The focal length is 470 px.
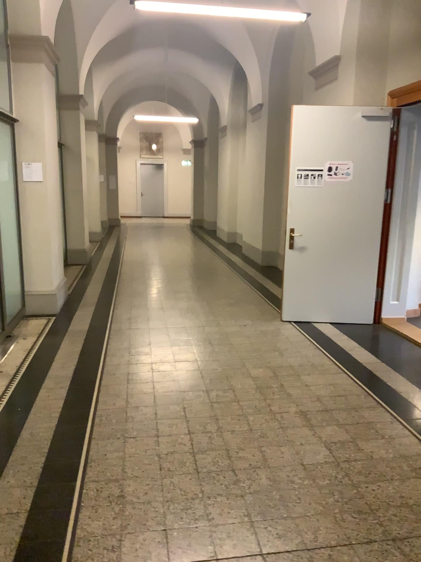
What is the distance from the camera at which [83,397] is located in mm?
3371

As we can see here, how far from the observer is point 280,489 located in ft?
7.88

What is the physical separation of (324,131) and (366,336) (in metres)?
2.19

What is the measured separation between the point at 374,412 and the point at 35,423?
228 centimetres

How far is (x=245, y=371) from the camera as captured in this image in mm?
3920

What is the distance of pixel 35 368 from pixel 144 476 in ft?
5.93

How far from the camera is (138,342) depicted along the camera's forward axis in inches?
179

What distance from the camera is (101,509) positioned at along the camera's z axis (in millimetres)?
2238

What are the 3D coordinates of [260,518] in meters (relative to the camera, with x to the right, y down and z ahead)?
(0.24, 1.15, 2.20)

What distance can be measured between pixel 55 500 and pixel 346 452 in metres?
1.63

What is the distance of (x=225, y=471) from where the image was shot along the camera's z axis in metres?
2.54

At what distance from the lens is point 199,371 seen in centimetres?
390

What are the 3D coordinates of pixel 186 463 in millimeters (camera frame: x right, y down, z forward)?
(-130, 1052, 2613)

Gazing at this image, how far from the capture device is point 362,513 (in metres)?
2.24

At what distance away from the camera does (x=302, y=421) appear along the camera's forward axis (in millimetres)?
3102

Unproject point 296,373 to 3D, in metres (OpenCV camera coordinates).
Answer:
(0.72, 0.82, 3.89)

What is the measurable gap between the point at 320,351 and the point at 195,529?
2562 mm
